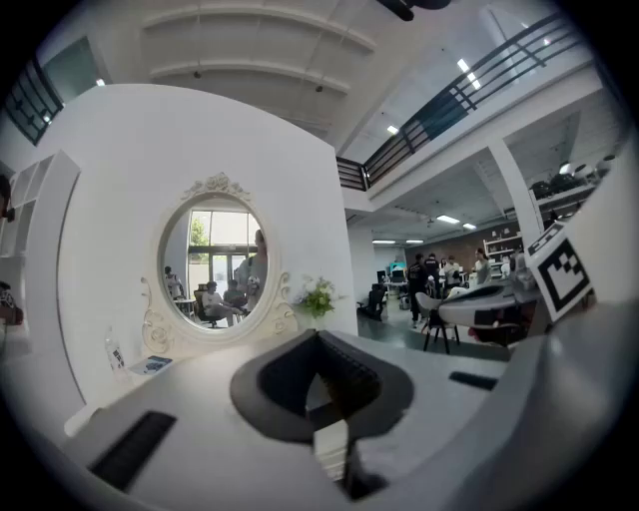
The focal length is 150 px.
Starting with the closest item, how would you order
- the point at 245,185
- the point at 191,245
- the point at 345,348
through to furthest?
the point at 345,348 → the point at 191,245 → the point at 245,185

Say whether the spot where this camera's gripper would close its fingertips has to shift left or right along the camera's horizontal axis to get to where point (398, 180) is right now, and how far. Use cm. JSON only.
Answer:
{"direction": "right", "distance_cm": 150.6}

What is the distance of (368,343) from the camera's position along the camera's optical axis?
0.265 ft

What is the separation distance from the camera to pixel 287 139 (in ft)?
2.596

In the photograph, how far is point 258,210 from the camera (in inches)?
24.65

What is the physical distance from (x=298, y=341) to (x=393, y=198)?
3203 millimetres

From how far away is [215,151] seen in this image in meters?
0.572

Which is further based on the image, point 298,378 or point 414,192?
point 414,192

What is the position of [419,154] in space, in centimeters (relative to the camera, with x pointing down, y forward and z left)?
(-164.4, 190.3, -165.6)

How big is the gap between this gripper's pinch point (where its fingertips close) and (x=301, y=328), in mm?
594

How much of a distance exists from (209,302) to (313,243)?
54.0 cm

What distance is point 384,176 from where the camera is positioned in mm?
2690

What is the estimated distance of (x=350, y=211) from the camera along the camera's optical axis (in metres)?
3.085

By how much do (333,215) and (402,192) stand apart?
2357mm

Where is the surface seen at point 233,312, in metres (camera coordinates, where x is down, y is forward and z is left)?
(0.239, 0.558, 0.349)

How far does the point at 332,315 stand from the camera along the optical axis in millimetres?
733

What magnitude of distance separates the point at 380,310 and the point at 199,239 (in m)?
3.873

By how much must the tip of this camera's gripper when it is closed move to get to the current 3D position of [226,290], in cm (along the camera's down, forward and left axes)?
(9.4, 45.5, 38.7)

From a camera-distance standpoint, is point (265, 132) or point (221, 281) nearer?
point (221, 281)

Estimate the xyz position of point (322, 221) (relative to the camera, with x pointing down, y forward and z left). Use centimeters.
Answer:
(-18.7, 80.5, -3.0)

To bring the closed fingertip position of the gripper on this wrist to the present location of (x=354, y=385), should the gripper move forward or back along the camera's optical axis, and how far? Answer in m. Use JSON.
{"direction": "back", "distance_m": 0.047}

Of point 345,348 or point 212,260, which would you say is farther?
point 212,260

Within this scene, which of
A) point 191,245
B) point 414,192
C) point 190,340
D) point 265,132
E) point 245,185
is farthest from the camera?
point 414,192

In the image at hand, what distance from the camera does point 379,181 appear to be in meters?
2.845

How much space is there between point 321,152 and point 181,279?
1078 millimetres

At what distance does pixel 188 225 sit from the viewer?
0.530 metres

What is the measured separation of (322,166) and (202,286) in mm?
938
